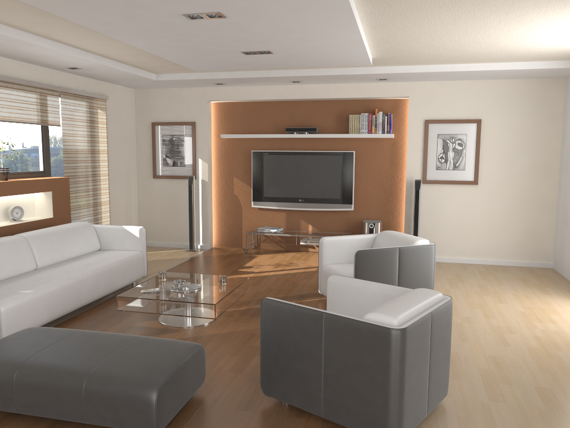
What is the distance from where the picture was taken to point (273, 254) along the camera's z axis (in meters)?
7.43

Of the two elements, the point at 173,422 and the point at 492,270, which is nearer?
the point at 173,422

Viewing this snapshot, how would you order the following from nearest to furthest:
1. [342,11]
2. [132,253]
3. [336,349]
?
[336,349] < [342,11] < [132,253]

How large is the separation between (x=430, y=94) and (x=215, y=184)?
3.53 meters

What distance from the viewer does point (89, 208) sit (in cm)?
676

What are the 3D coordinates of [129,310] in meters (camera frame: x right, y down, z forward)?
(-1.32, 0.82, 4.19)

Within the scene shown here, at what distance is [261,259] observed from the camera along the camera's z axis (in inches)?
278

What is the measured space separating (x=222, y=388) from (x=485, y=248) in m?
4.90

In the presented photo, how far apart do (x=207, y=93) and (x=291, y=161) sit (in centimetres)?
165

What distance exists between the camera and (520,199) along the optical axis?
6.69 metres

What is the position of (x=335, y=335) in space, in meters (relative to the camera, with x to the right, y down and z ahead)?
(0.27, 0.65, 2.64)

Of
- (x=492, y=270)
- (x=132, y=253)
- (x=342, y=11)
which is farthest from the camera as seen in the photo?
(x=492, y=270)

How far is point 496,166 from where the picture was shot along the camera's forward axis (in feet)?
22.0

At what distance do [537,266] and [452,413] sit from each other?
15.0 feet

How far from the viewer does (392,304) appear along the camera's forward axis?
268 centimetres

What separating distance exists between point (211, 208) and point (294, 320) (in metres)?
5.28

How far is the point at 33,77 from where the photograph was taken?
5689 millimetres

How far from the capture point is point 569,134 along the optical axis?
6.19 metres

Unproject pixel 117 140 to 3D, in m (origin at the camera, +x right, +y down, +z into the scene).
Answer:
(-2.51, -1.11, 7.41)

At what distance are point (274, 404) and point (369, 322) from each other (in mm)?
922

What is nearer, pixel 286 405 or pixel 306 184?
pixel 286 405

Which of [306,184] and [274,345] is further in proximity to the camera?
[306,184]

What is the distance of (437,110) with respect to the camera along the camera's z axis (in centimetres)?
680
